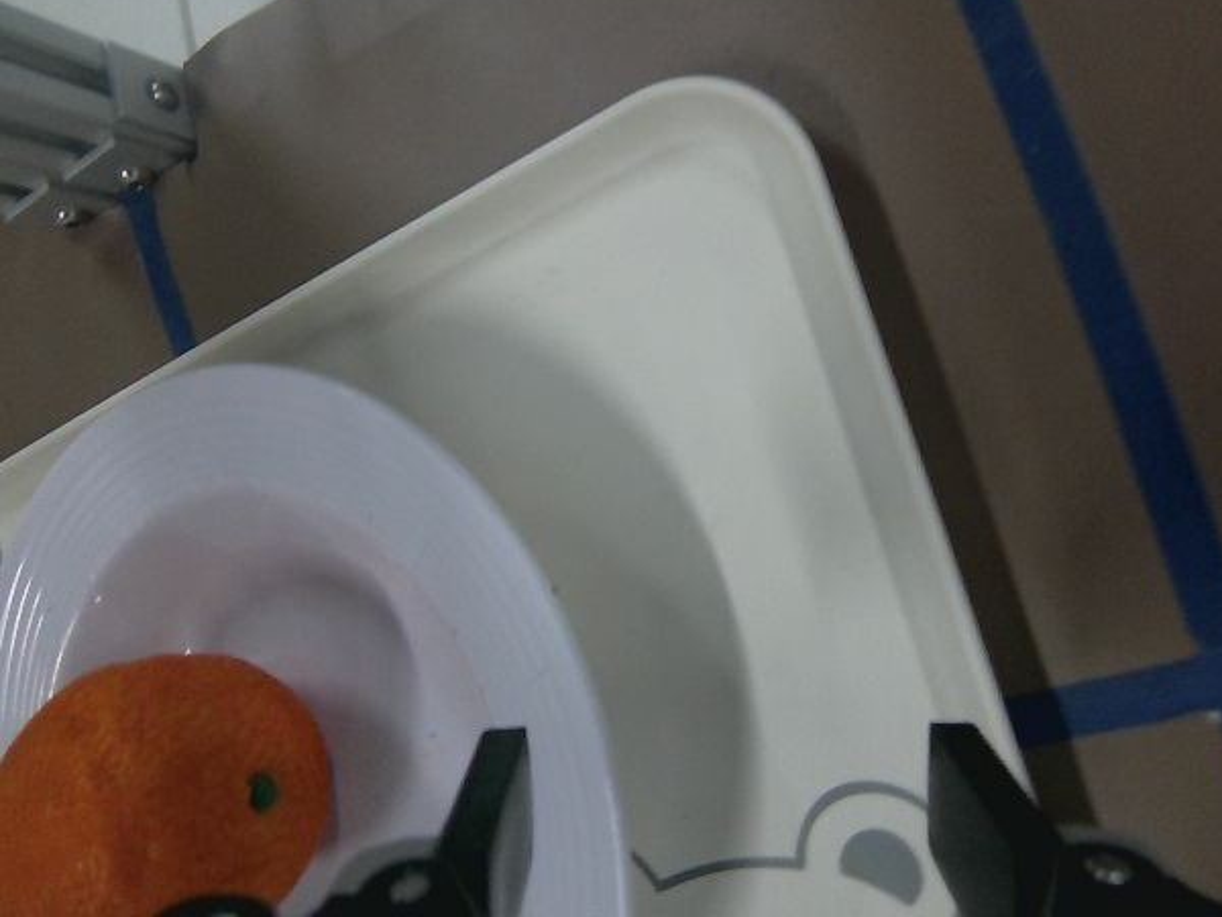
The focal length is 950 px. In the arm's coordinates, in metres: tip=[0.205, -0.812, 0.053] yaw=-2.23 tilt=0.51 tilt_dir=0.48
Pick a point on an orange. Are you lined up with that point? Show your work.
Orange: pixel (170, 783)
Where the gripper would land: (815, 712)
Gap right in the picture ≈ -0.126 m
Gap up in the picture ≈ -0.013 m
Picture right, in the arm's axes = (cos(yaw), sin(yaw)) = (cos(-2.23), sin(-2.23)) = (-0.612, -0.790)
Picture up, in the arm's axes = (-sin(yaw), cos(yaw)) = (0.790, -0.612)
Move = gap right × picture right + gap up × picture up = -0.126 × (-0.612, -0.790) + (-0.013) × (0.790, -0.612) = (0.067, 0.107) m
Target = tip + move = (0.205, -0.812) + (0.067, 0.107) = (0.272, -0.705) m
Length of the move = √(0.067² + 0.107²) = 0.126 m
Lined up (within 0.02 m)? 0.126 ≥ 0.02, so no
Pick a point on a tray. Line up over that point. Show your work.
Tray: pixel (626, 327)
Where the gripper would land: (815, 712)
Gap right in the picture ≈ -0.041 m
Gap up in the picture ≈ 0.087 m
Picture right, in the arm's axes = (cos(yaw), sin(yaw)) = (cos(-2.23), sin(-2.23)) = (-0.612, -0.790)
Picture up, in the arm's axes = (-sin(yaw), cos(yaw)) = (0.790, -0.612)
Move = gap right × picture right + gap up × picture up = -0.041 × (-0.612, -0.790) + 0.087 × (0.790, -0.612) = (0.094, -0.021) m
Target = tip + move = (0.205, -0.812) + (0.094, -0.021) = (0.299, -0.833) m
Length of the move = √(0.094² + (-0.021)²) = 0.096 m
Lined up before the move (within 0.02 m)? 0.096 ≥ 0.02, so no
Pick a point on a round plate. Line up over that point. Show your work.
Round plate: pixel (255, 514)
Where the gripper would land: (815, 712)
Gap right in the picture ≈ -0.135 m
Gap up in the picture ≈ 0.046 m
Picture right, in the arm's axes = (cos(yaw), sin(yaw)) = (cos(-2.23), sin(-2.23)) = (-0.612, -0.790)
Picture up, in the arm's axes = (-sin(yaw), cos(yaw)) = (0.790, -0.612)
Move = gap right × picture right + gap up × picture up = -0.135 × (-0.612, -0.790) + 0.046 × (0.790, -0.612) = (0.119, 0.078) m
Target = tip + move = (0.205, -0.812) + (0.119, 0.078) = (0.324, -0.734) m
Length of the move = √(0.119² + 0.078²) = 0.142 m
Lined up before the move (within 0.02 m)? 0.142 ≥ 0.02, so no
